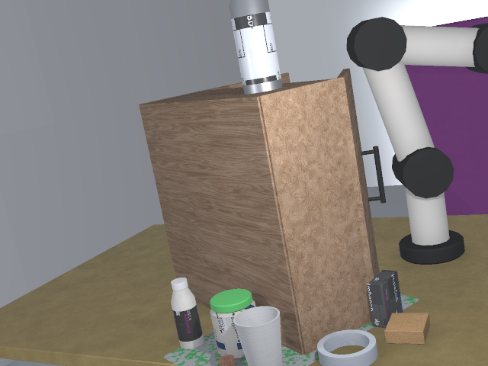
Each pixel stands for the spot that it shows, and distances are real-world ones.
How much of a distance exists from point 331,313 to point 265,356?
0.502 ft

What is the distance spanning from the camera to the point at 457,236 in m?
1.42

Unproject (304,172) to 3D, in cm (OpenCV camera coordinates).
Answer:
(10.0, -1.7, 105.9)

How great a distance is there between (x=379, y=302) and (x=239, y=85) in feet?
2.11

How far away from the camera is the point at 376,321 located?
3.741ft

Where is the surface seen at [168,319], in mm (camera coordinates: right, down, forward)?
(-161, 288, 1354)

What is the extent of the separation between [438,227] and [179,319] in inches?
23.70

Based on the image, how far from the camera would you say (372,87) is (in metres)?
1.36

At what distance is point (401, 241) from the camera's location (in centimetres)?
145.9

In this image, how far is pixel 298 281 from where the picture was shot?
3.509 ft

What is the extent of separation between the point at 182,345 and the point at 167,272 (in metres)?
0.47

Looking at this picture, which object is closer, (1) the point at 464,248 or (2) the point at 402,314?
(2) the point at 402,314

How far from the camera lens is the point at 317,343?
1102 mm

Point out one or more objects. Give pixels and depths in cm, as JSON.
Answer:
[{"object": "jar", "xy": [225, 318], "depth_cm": 109.8}, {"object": "box", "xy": [407, 328], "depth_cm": 106.8}]

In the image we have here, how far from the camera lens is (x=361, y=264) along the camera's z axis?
1.14 m

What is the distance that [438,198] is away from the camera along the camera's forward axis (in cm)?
138.3

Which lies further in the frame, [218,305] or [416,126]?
[416,126]

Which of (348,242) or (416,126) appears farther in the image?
(416,126)
